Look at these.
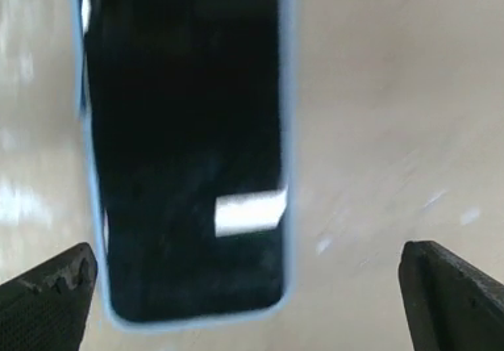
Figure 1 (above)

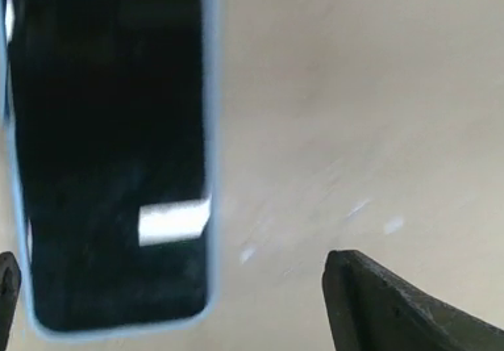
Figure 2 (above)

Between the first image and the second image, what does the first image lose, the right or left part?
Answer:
right
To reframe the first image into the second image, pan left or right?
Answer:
right
